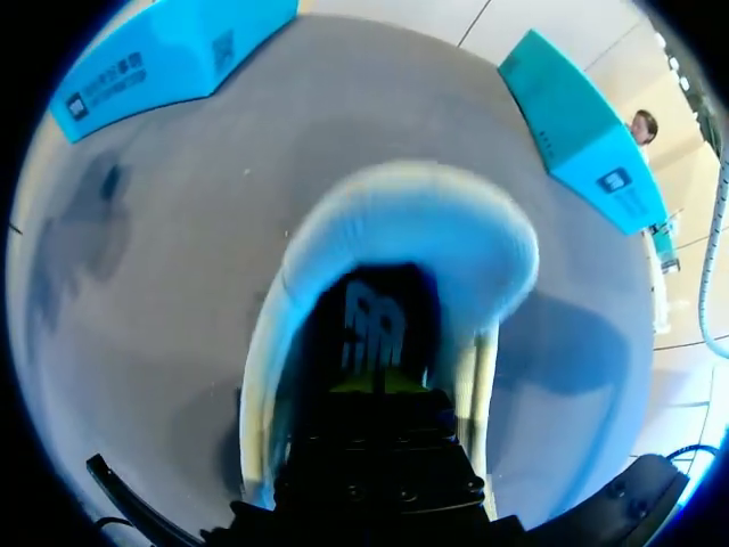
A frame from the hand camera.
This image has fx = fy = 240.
quick q: pixel 264,123 under 10 cm from the cam? no
Please tell me the depth of pixel 286,133 as seen from the camera. [centimetres] 15.3 cm
Pick the nearer of pixel 219,222 and pixel 322,173. pixel 219,222
